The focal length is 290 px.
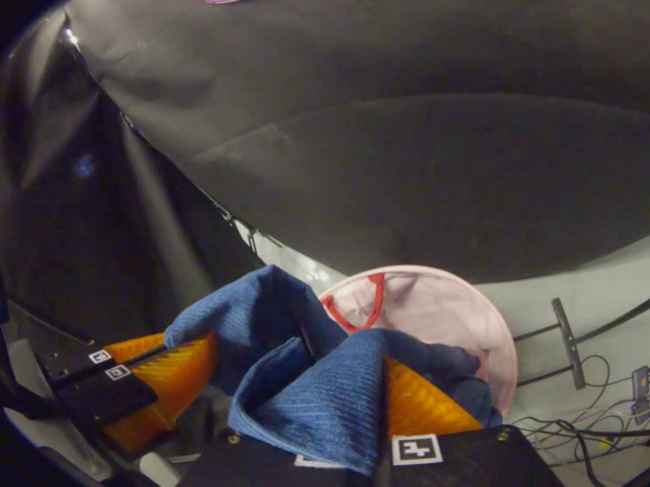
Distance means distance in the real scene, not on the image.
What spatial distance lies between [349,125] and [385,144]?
69 mm

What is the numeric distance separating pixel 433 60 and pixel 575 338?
772 mm

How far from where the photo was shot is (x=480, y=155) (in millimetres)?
383

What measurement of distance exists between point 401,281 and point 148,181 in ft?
2.24

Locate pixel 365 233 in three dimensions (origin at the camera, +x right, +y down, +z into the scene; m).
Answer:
(0.094, -0.026, 0.654)

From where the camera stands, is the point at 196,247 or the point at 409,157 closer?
the point at 409,157

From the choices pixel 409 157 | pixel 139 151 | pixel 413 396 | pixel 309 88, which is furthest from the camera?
pixel 139 151

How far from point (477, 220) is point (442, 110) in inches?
10.96

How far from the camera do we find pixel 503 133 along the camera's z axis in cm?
33.2

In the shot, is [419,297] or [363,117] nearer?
[363,117]

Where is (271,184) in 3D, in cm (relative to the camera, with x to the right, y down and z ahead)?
(-11.4, -14.0, 57.8)

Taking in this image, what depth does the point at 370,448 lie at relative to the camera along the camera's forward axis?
6.5cm

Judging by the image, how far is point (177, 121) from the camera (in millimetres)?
437

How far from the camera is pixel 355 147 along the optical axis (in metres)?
0.46

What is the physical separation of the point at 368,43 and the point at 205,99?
0.943 feet

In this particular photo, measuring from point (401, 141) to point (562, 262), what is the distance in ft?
1.82

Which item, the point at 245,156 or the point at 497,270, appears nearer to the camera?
the point at 245,156

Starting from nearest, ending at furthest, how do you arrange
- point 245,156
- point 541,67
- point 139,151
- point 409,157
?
point 541,67 < point 409,157 < point 245,156 < point 139,151

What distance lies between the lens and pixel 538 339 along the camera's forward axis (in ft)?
1.75

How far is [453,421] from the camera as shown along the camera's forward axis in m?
0.08

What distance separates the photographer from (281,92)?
395mm

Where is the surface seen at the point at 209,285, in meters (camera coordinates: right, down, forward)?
(-0.363, 0.146, 0.818)

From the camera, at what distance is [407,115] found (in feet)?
1.23
